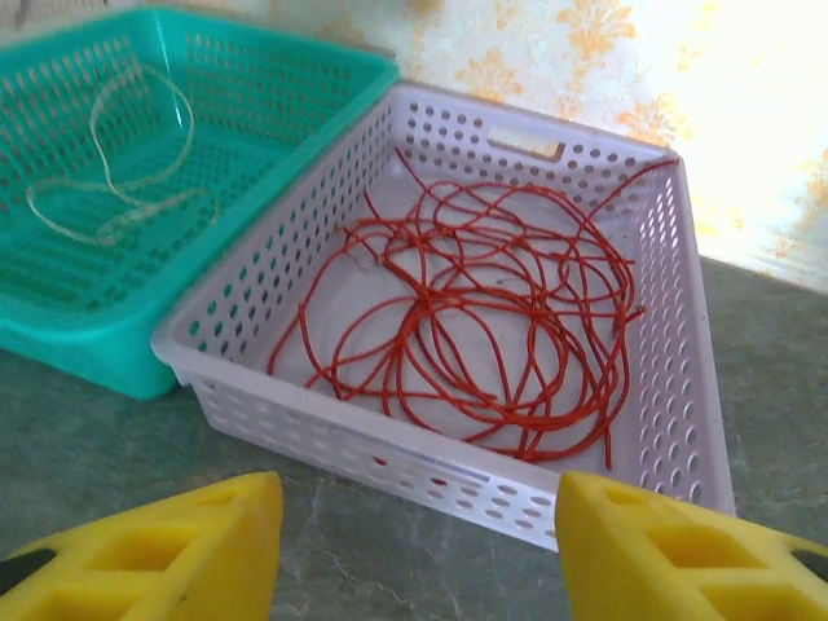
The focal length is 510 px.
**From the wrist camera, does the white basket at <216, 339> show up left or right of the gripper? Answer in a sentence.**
Relative to the end effector, the white basket at <216, 339> falls on the left.

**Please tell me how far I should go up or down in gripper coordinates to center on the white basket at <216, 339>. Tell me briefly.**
Shift 6.1 cm down.

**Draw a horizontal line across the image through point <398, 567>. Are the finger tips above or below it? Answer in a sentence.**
In the image, the finger tips are above point <398, 567>.

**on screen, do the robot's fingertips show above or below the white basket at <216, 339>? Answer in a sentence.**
In the image, the robot's fingertips are below the white basket at <216, 339>.

